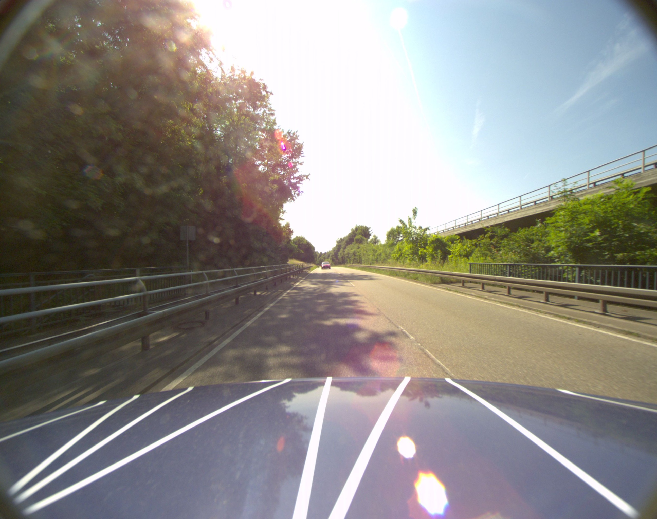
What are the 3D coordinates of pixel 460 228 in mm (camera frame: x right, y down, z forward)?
(14765, -3718, 26011)

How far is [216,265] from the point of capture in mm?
19084

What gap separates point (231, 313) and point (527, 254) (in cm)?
1158

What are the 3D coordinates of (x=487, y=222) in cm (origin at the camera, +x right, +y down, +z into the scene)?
(1469, -364, 2146)

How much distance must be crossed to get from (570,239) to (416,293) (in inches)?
204

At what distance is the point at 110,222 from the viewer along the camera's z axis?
936cm

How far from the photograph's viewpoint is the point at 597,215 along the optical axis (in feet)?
22.5

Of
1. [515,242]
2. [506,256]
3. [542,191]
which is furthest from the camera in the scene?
[542,191]

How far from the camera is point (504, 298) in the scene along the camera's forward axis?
7644mm

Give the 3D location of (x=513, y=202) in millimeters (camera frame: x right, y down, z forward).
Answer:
(14817, -4829, 18567)

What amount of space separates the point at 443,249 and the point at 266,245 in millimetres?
15976

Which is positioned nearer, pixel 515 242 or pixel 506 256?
pixel 515 242

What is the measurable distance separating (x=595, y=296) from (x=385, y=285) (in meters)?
8.56

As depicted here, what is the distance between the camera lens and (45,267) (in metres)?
10.6

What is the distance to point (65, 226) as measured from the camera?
816cm

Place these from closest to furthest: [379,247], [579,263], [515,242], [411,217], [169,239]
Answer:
[579,263], [515,242], [169,239], [411,217], [379,247]

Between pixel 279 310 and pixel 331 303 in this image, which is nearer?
pixel 279 310

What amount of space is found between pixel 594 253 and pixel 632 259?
1451mm

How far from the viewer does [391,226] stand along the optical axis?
43.6 m

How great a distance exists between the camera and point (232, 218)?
61.3 ft

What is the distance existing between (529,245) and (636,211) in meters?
3.77

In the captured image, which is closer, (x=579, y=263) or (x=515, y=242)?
(x=579, y=263)

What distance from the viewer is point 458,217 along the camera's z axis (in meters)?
26.6
